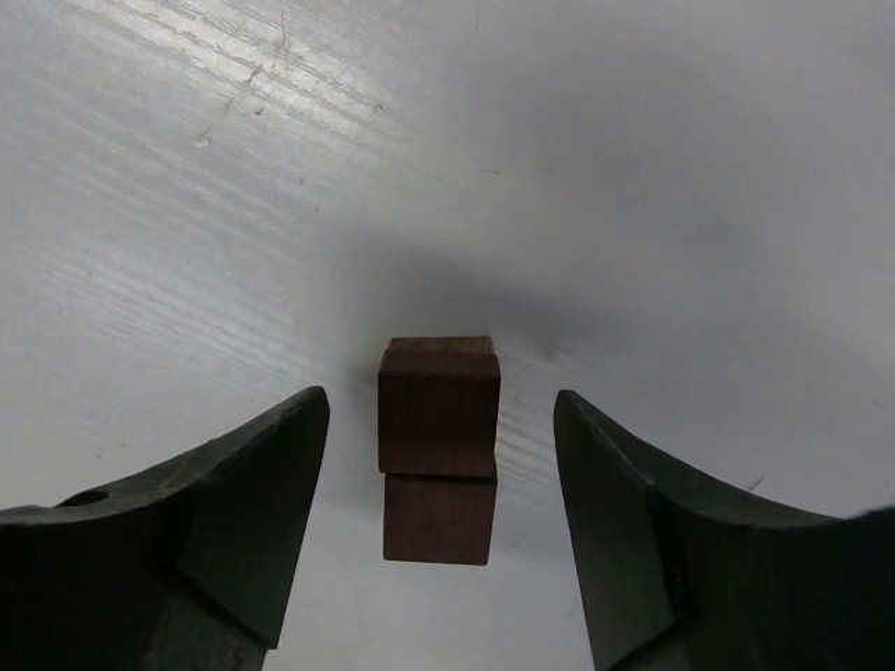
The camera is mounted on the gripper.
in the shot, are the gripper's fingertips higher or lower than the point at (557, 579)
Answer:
Higher.
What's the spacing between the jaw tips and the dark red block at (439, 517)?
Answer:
31 millimeters.
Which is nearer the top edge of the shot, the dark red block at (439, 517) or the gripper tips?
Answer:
The gripper tips.
